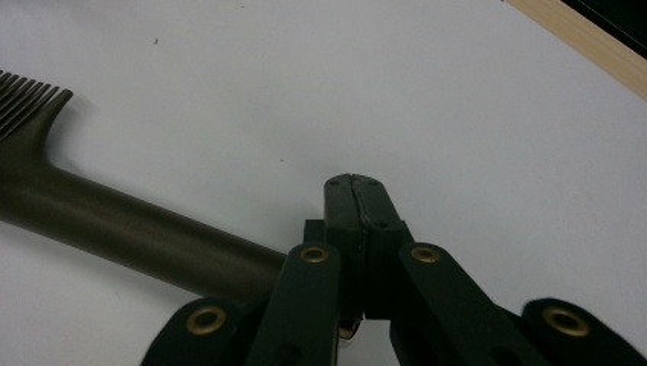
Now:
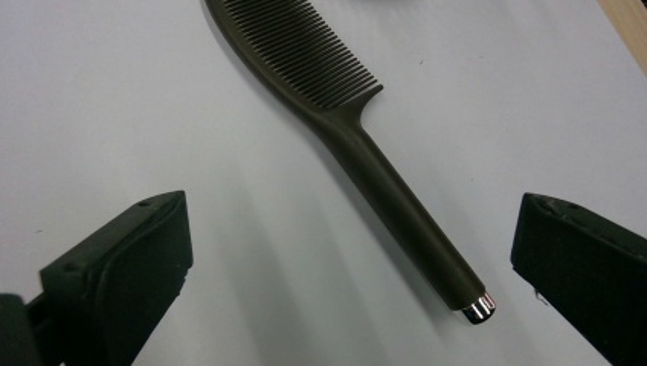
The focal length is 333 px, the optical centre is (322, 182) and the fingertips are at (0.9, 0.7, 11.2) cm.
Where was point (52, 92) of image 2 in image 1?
out of view
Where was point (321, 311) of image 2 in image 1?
out of view
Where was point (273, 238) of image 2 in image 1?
out of view
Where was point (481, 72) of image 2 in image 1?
[248, 24]
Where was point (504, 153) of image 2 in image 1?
[315, 108]
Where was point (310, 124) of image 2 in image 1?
out of view
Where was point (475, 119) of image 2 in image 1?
[258, 82]
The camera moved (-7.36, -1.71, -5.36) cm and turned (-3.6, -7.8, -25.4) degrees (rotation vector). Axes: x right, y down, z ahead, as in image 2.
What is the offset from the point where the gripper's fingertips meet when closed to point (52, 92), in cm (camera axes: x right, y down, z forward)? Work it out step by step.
In image 1: out of view, so can't triangulate
Depth by eye ≈ 14.0 cm
Right of the camera = (x − centre x) × depth / focal length = (52 − 322) × 14.0 / 333 = -11.4 cm
Down from the camera = (y − centre y) × depth / focal length = (92 − 182) × 14.0 / 333 = -3.8 cm
From the fingertips = (right, down, depth) − fingertips = (-11.4, -3.8, 14.0) − (0.9, 0.7, 11.2) = (-12.3, -4.5, 2.8) cm
Between the fingers? no
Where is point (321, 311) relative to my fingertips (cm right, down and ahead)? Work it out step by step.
In image 1: out of view, so can't triangulate
Depth by eye ≈ 14.5 cm
Right of the camera = (x − centre x) × depth / focal length = (321 − 322) × 14.5 / 333 = 0.0 cm
Down from the camera = (y − centre y) × depth / focal length = (311 − 182) × 14.5 / 333 = 5.6 cm
From the fingertips = (right, down, depth) − fingertips = (0.0, 5.6, 14.5) − (0.9, 0.7, 11.2) = (-0.9, 4.9, 3.3) cm
Between the fingers? no
